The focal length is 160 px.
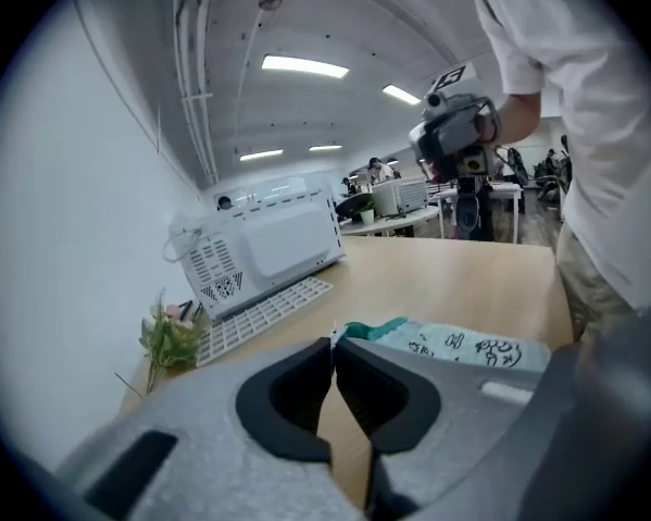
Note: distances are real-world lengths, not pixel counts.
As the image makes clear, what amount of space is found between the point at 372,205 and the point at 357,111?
16.092ft

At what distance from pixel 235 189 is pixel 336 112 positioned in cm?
374.3

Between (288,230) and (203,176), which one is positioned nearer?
(288,230)

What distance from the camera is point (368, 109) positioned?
3804 mm

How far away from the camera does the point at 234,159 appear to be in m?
4.02

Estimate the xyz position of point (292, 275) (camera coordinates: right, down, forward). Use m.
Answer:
(-0.097, 0.045, 0.480)

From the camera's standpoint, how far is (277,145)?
4.41 meters

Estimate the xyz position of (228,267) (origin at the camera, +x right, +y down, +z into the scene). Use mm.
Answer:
(-247, 17, 387)

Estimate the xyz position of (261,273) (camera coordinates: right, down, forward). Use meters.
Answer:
(-0.169, 0.035, 0.418)

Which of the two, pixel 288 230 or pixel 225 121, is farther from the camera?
pixel 225 121

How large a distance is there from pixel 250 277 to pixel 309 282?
0.557 feet

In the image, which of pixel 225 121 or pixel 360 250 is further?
pixel 225 121

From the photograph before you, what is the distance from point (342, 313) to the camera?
1.034 ft

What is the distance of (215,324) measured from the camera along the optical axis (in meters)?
0.38

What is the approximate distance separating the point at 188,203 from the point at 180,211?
143.5 cm

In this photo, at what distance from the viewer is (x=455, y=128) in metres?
0.11

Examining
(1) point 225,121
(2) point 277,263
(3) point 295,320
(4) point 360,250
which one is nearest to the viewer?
(3) point 295,320

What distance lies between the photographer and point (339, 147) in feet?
17.22

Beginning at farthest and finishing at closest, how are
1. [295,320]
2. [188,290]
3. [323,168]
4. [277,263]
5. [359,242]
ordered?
1. [323,168]
2. [188,290]
3. [359,242]
4. [277,263]
5. [295,320]

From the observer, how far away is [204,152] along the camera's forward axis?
235.8 centimetres

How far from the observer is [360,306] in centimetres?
32.0

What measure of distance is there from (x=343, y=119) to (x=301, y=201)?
583.5 centimetres

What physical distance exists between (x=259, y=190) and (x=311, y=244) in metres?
5.05
